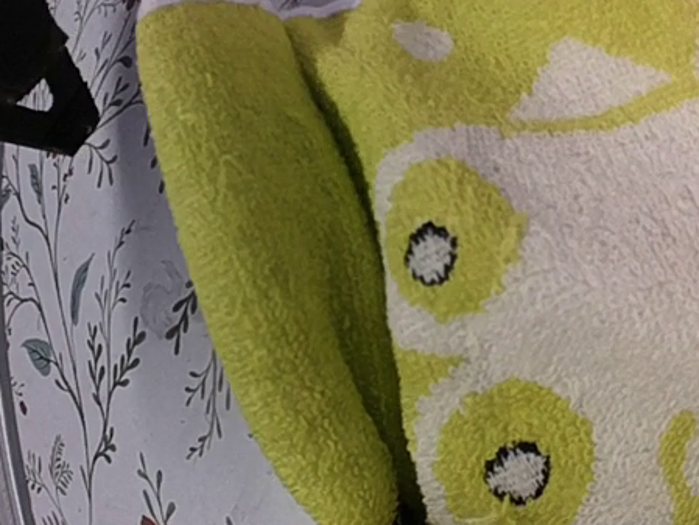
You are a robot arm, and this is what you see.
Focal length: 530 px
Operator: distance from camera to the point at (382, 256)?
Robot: about 9.8 cm
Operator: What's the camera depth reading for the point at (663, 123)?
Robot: about 7.2 cm
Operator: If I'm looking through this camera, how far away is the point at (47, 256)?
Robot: about 20.1 cm
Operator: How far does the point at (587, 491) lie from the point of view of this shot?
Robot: about 6.8 cm
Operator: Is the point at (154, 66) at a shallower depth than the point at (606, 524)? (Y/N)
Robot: N
